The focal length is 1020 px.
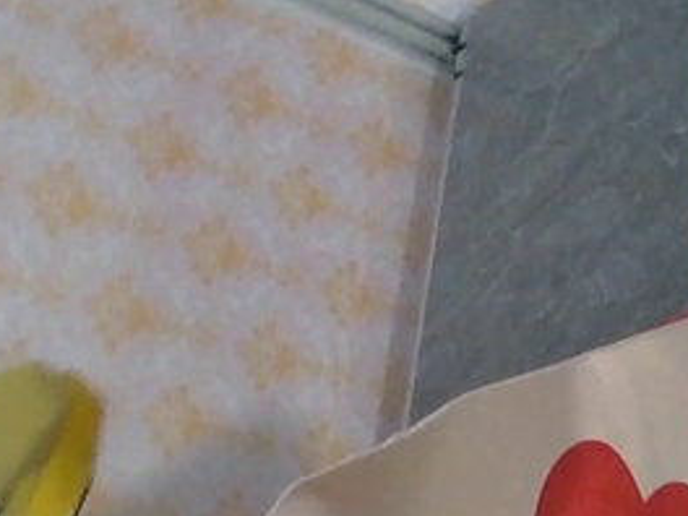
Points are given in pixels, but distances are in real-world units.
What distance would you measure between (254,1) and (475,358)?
39.3 centimetres

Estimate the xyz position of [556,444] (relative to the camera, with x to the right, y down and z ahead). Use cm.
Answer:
(2.3, 2.0, 10.9)

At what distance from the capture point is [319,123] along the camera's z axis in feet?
3.019

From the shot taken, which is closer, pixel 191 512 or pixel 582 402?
pixel 582 402

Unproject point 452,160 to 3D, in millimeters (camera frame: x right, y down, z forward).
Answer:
(92, -81, 860)

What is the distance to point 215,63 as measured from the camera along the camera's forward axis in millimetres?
889

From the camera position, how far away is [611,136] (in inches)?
25.86

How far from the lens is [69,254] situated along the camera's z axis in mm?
796

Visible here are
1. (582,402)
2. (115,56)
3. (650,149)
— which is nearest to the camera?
(582,402)

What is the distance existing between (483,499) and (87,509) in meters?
0.703

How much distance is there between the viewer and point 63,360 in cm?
77.4

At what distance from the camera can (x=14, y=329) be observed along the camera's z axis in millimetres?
765

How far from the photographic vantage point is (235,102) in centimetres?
89.0

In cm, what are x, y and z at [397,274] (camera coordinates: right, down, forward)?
(4.9, 1.6, 91.9)

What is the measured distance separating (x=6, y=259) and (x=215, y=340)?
16.7 centimetres

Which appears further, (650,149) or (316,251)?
(316,251)

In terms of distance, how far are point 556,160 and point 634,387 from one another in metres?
0.608

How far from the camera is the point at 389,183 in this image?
93.9 cm

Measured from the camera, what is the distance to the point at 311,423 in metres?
0.848

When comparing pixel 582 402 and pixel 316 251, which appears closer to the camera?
pixel 582 402

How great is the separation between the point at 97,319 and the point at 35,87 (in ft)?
0.607

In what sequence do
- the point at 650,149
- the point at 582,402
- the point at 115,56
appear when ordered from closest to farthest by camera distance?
the point at 582,402, the point at 650,149, the point at 115,56

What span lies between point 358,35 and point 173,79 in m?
0.187
